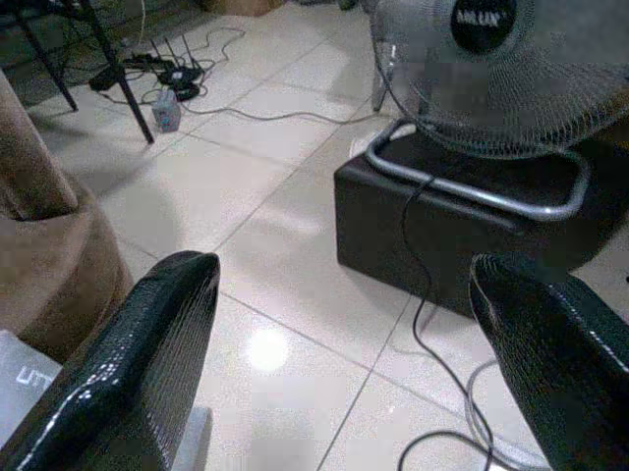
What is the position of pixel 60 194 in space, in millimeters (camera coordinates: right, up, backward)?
(-464, 68, -740)

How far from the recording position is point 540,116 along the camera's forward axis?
0.608 metres

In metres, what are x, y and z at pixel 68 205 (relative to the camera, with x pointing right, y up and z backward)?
(-0.463, 0.050, -0.761)

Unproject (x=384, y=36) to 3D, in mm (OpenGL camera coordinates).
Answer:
(131, 350, -713)

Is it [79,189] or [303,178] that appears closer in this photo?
[79,189]

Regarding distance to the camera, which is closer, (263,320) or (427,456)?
(427,456)

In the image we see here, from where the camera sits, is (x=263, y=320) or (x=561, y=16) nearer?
(x=561, y=16)

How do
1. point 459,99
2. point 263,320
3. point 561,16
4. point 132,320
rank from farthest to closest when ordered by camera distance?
1. point 263,320
2. point 459,99
3. point 561,16
4. point 132,320

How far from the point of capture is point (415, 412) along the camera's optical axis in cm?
76.5

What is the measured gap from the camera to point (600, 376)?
0.061m

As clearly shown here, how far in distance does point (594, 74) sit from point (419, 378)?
0.603 metres

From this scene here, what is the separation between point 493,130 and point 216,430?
75.4cm

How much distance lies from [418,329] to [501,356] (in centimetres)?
84.1

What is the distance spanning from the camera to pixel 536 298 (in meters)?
0.075

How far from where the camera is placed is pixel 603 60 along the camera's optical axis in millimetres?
522

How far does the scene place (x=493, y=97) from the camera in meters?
0.629

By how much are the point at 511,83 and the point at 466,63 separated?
0.246ft

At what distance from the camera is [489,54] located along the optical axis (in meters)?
0.586

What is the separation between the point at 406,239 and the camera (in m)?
0.835

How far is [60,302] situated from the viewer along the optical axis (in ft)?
2.165

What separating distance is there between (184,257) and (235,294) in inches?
37.40

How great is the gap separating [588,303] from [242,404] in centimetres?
83.9

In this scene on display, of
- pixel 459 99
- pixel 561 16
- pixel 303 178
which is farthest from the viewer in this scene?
pixel 303 178
